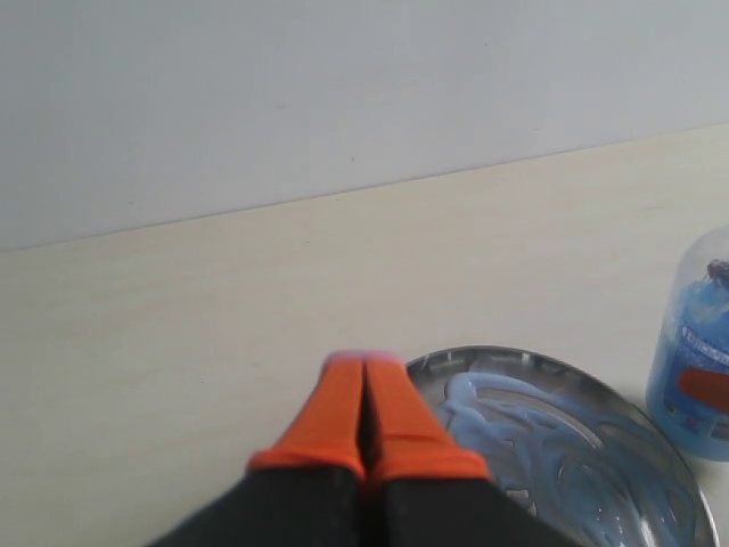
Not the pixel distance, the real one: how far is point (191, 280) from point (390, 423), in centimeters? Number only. 51.1
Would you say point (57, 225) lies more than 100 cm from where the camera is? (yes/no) No.
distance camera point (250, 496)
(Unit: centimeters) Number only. 6.7
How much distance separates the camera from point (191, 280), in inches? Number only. 22.4
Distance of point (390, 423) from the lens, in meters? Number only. 0.089
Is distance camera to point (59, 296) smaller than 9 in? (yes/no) No.
